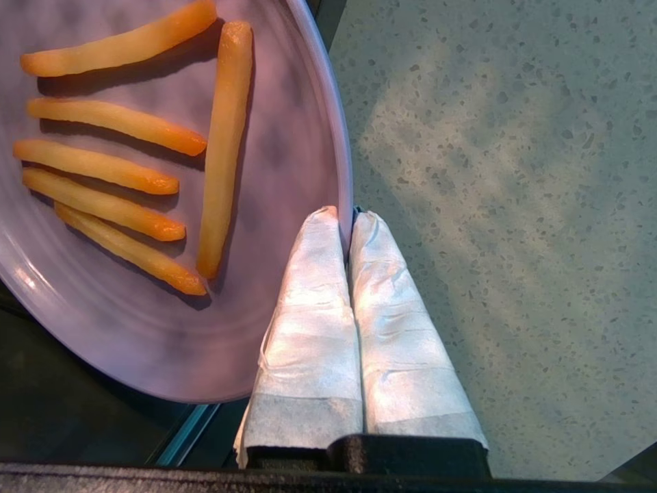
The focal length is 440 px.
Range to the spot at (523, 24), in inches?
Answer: Estimated at 7.3 inches.
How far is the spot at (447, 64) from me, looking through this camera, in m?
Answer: About 0.201 meters.
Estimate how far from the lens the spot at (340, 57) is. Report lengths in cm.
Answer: 21.4 centimeters or so.
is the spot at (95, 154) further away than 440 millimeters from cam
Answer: nope
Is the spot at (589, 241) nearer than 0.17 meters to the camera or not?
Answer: nope
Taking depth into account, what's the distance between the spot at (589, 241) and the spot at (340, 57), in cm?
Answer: Best guess: 14.8 centimeters.
